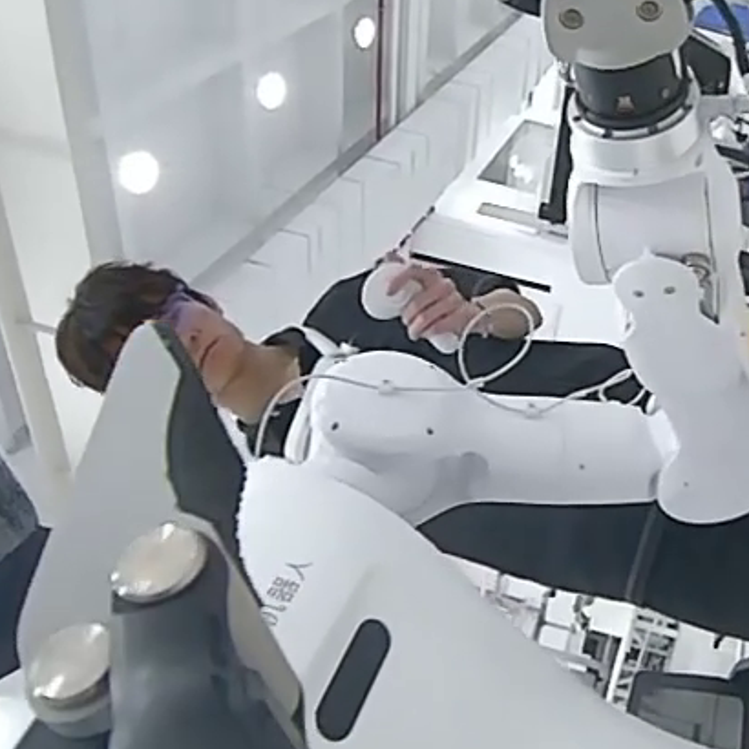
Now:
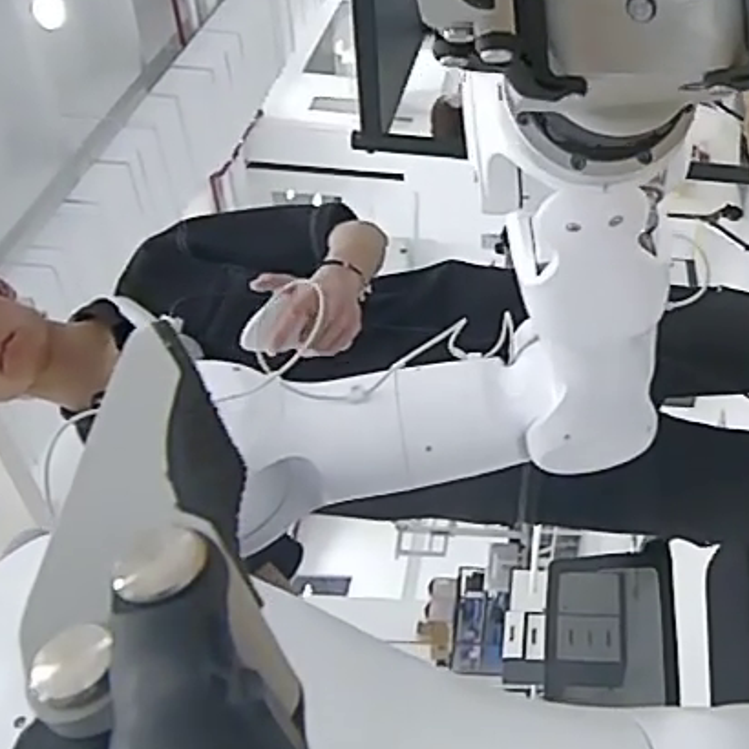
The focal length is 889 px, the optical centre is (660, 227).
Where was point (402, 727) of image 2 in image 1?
[528, 694]
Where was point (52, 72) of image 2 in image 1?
[261, 145]
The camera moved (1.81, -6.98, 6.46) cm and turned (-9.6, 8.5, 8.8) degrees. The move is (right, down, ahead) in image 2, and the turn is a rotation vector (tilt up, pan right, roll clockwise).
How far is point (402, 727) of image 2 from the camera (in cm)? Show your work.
Same point in image 1: (528, 694)
Lens distortion: small
With the camera's turn undone = (528, 694) rotated by (9.6, -8.5, -8.8) degrees = (464, 551)
Parallax in y = 551 - 727 = -176 px
Pixels from centre = 551 - 227 = 324 px
Depth = (focal length × move down - pixels from centre × move ahead) / parallax = (889 × (-6.98) - 324 × 6.46) / (-176) = (-6205.22 - 2093.04) / (-176) = -8298.26 / (-176) = 47.1 cm
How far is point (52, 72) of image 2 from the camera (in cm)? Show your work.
Same point in image 1: (261, 145)
Lens distortion: too large to triangulate
Estimated depth ≈ 500.8 cm
